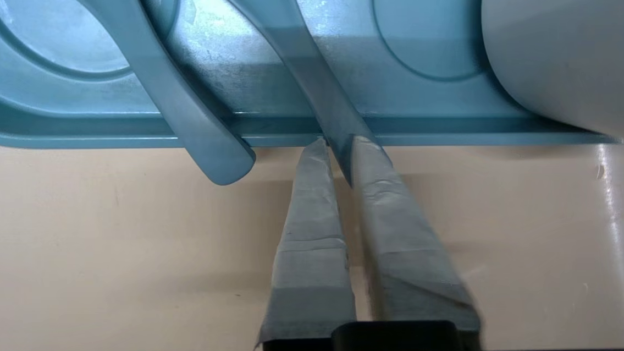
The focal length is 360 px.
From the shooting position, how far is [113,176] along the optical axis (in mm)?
191

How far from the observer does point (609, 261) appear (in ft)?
0.768

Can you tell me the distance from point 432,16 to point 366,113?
0.051 m

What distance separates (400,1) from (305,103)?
0.199ft

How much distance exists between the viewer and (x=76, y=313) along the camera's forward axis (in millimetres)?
216

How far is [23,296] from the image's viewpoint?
0.210 meters

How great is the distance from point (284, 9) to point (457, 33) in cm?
7.8

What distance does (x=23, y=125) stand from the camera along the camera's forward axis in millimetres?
140

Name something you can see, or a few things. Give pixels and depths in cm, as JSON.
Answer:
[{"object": "white cup", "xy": [577, 48], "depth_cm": 10.0}, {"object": "blue tray", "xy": [72, 132], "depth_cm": 14.1}]

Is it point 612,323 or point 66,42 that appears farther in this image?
point 612,323

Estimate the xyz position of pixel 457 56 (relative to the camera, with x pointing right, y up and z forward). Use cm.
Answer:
(6.7, 5.4, 16.0)

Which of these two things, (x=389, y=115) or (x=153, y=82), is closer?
(x=153, y=82)

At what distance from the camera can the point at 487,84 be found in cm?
16.3

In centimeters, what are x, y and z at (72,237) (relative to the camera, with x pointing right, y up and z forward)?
(-13.5, -3.5, 20.0)

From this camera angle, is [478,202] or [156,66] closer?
[156,66]

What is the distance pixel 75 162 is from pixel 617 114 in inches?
9.11

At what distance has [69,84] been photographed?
14.9 centimetres

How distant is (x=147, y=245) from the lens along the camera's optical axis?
205mm
